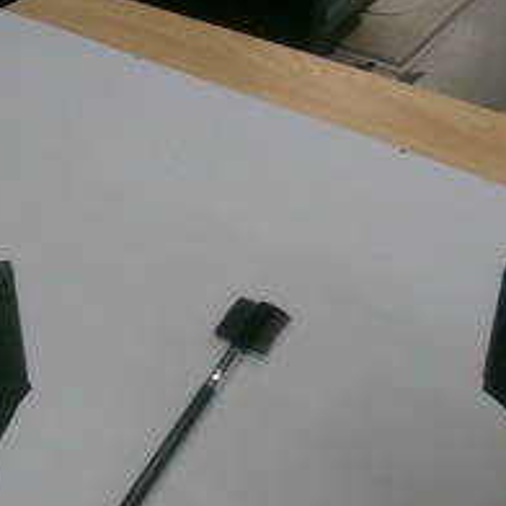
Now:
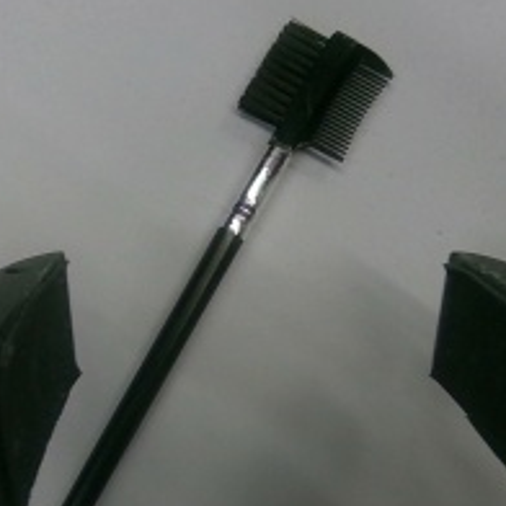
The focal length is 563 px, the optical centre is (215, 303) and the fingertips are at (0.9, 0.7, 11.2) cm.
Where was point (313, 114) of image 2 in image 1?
[251, 335]
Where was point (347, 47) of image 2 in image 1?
[268, 307]
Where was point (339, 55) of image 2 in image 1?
[264, 310]
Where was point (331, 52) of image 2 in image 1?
[260, 309]
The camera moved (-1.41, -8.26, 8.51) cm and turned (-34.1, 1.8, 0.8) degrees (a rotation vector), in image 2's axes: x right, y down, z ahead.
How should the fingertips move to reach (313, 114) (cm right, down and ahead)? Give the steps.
In image 1: (251, 335)
Lens distortion: small
Corrected for the turn = (251, 335) rotated by (34.1, -1.8, -0.8) degrees = (235, -33)
Shift in y = -33 - 114 = -147 px
Pixels from centre = -33 - 303 = -336 px
Depth = (focal length * move down - pixels from centre * move ahead) / shift = (563 * (-8.26) - (-336) * 8.51) / (-147) = (-4650.38 - (-2859.36)) / (-147) = -1791.02 / (-147) = 12.2 cm
Right of the camera = (x - centre x) * depth / focal length = (313 - 215) * 12.2 / 563 = 2.1 cm
Down from the camera = (y - centre y) * depth / focal length = (114 - 303) * 12.2 / 563 = -4.1 cm
From the fingertips = (right, down, depth) - fingertips = (2.1, -4.1, 12.2) - (0.9, 0.7, 11.2) = (1.2, -4.8, 1.0) cm
Between the fingers? no
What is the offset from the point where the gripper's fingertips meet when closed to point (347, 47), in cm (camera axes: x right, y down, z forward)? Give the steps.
In image 1: (268, 307)
Lens distortion: small
Corrected for the turn = (268, 307) rotated by (34.1, -1.8, -0.8) degrees = (256, -73)
Shift in y = -73 - 47 = -120 px
Pixels from centre = -73 - 303 = -376 px
Depth = (focal length * move down - pixels from centre * move ahead) / shift = (563 * (-8.26) - (-376) * 8.51) / (-120) = (-4650.38 - (-3199.76)) / (-120) = -1450.62 / (-120) = 12.1 cm
Right of the camera = (x - centre x) * depth / focal length = (347 - 215) * 12.1 / 563 = 2.8 cm
Down from the camera = (y - centre y) * depth / focal length = (47 - 303) * 12.1 / 563 = -5.5 cm
From the fingertips = (right, down, depth) - fingertips = (2.8, -5.5, 12.1) - (0.9, 0.7, 11.2) = (1.9, -6.2, 0.9) cm
Between the fingers? no
